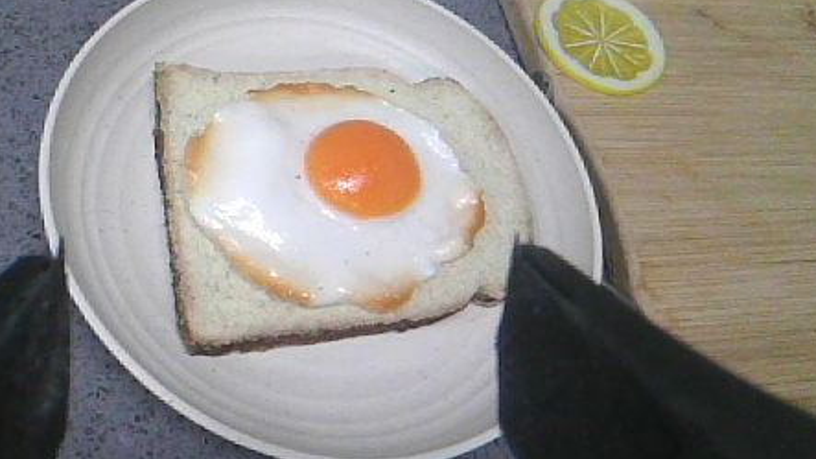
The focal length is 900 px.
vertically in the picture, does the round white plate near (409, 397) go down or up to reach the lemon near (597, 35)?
up

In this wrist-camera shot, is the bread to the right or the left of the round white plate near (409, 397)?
left

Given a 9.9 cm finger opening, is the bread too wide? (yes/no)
Yes.

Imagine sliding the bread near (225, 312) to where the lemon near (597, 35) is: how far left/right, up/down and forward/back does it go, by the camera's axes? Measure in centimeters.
right 15.7, up 9.5, forward 11.4

